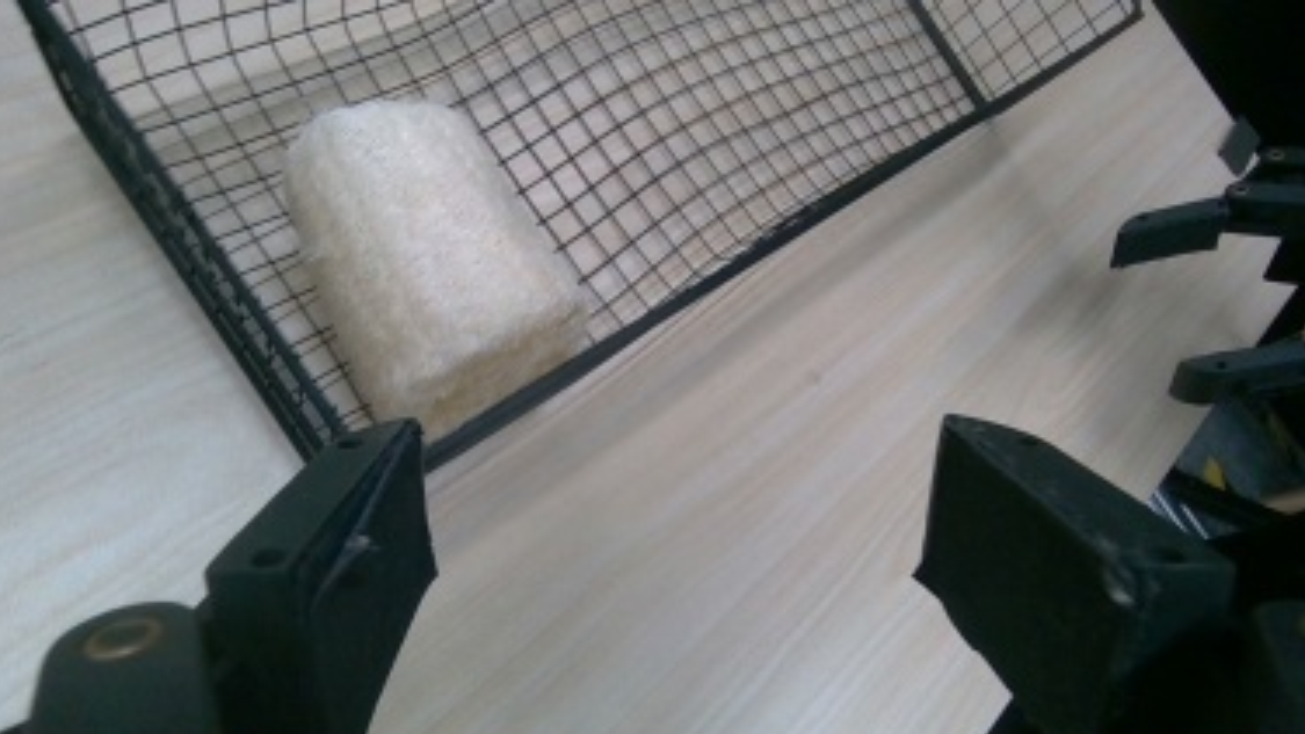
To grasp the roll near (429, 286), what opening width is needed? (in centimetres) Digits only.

5.8

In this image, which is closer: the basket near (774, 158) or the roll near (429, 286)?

roll

